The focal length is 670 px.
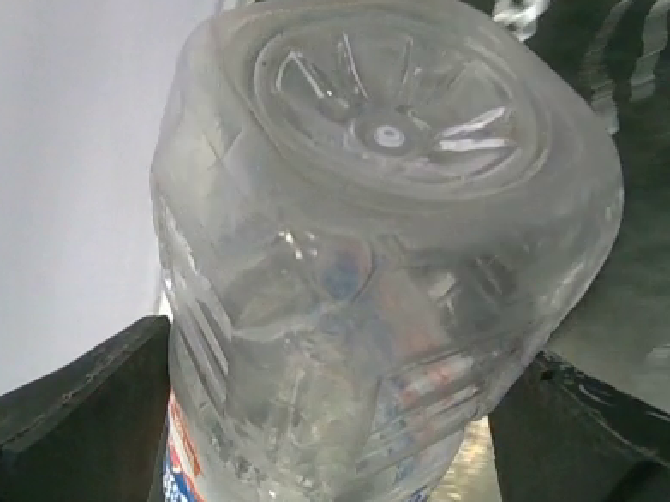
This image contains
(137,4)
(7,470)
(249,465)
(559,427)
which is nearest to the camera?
(7,470)

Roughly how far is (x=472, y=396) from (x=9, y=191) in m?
0.22

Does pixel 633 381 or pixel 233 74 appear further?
pixel 633 381

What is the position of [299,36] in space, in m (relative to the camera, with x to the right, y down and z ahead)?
(-0.006, -0.034, 0.105)

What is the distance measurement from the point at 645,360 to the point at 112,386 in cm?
19.0

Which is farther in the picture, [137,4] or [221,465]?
[137,4]

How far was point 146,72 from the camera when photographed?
0.948 feet

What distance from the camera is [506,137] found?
0.342 feet

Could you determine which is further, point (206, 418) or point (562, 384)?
point (206, 418)

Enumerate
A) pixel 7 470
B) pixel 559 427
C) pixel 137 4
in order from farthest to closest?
pixel 137 4
pixel 559 427
pixel 7 470

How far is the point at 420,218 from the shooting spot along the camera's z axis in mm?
100

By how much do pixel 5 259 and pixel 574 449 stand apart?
249mm

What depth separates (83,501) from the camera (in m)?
0.10

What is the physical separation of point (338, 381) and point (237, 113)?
0.148 feet

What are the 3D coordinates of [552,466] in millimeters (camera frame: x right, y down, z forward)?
(33, 33, 101)

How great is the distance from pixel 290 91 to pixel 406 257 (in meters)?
0.03

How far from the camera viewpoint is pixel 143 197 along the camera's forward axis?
0.28 m

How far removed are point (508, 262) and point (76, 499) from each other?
0.241 feet

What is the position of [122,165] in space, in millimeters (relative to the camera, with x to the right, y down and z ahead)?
(-90, -36, 282)

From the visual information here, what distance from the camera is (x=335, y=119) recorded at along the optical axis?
0.10 meters

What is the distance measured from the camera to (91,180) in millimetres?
278

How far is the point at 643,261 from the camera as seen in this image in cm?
22.8

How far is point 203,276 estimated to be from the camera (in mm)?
117
